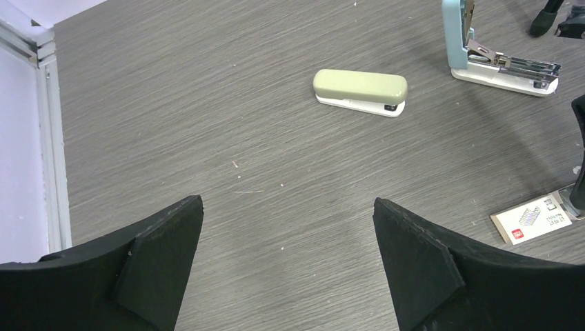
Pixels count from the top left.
In this image, the stapler located at (368, 92) sits on the gripper's right.
In the gripper's forward direction, the gap from the tips to the stapler located at (368, 92) measures 18.2 cm.
